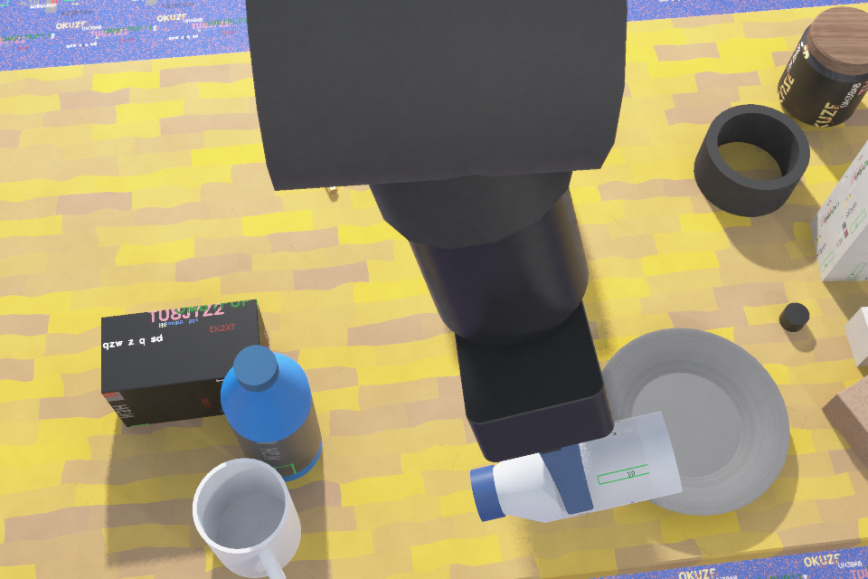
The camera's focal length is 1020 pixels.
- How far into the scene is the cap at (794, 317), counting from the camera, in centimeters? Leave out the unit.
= 90.4
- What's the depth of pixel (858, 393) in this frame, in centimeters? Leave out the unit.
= 84.9
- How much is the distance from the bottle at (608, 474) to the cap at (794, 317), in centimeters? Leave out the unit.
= 42.7
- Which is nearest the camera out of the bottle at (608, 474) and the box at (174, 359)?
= bottle
